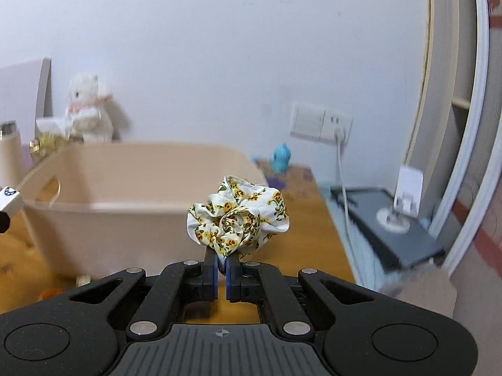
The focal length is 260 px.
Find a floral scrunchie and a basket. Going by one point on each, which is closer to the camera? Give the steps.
Floral scrunchie: at (237, 216), depth ≈ 13.3 cm
Basket: at (140, 157), depth ≈ 40.8 cm
Comparison: 13.3 < 40.8
Closer: floral scrunchie
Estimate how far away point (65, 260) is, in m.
0.250
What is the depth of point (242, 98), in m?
0.661
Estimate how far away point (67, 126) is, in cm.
55.4
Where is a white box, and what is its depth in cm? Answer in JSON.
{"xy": [4, 207], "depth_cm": 16.3}
